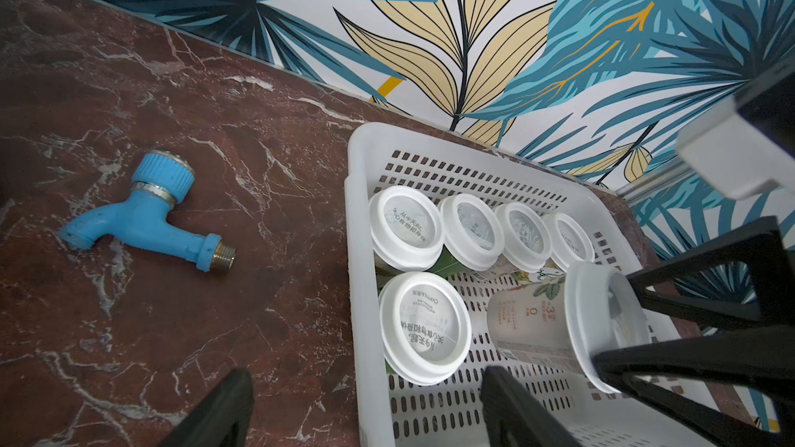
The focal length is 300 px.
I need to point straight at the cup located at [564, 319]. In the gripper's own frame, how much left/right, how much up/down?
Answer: It's 11.8 centimetres to the right and 4.8 centimetres down in the gripper's frame.
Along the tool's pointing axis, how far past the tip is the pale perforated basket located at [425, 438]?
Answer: 7.8 centimetres in the pointing direction.
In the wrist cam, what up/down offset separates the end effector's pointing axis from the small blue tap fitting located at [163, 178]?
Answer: About 0.5 centimetres up.
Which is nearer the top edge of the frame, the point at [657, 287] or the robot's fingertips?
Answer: The point at [657, 287] is closer to the top edge than the robot's fingertips.
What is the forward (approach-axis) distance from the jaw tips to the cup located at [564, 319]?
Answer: Estimated 6.9 centimetres.
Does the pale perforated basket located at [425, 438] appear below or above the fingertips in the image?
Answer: The pale perforated basket located at [425, 438] appears below the fingertips in the image.
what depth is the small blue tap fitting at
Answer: The depth is 22.8 centimetres.
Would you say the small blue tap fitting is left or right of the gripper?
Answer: Left.
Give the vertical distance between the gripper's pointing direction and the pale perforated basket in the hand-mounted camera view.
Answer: Target offset 18.0 centimetres down.
